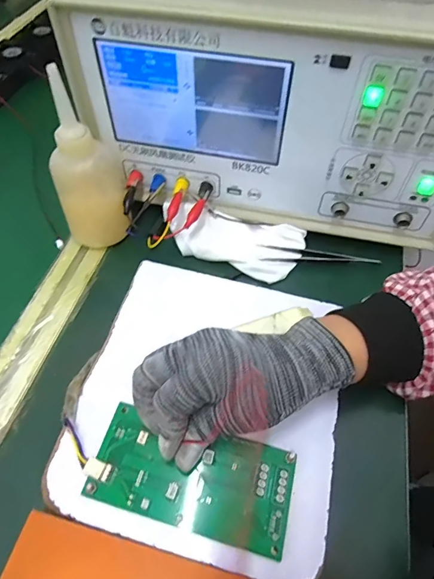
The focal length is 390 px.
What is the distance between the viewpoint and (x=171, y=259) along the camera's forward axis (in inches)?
14.69

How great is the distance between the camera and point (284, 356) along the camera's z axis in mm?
250

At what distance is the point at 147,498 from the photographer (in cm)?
25.7

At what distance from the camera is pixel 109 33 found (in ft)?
0.972

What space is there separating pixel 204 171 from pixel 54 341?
0.212 metres

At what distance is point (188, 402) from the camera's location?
0.236 metres

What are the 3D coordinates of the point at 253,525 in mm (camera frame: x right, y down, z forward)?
(23, 153, 250)

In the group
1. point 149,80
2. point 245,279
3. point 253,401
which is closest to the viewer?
point 253,401

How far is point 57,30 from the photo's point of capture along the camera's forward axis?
29.4 cm

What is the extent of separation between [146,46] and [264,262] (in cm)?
20.6

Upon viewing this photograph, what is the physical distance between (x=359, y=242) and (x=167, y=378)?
25.0 cm

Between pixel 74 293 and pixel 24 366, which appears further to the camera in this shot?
pixel 74 293

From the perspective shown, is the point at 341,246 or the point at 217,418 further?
the point at 341,246

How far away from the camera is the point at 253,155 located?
0.354 meters

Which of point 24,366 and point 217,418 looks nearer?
point 217,418

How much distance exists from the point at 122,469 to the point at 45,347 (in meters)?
0.134

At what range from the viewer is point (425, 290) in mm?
285

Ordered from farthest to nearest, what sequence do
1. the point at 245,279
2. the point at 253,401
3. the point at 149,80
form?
the point at 245,279
the point at 149,80
the point at 253,401

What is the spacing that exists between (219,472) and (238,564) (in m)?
0.053

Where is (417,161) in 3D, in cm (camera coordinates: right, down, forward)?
(16.6, -10.6, 32.0)

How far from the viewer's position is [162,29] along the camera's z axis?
28.5cm

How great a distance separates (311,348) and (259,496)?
105 mm

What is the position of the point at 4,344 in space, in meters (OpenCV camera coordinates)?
(-0.186, 0.048, 0.339)
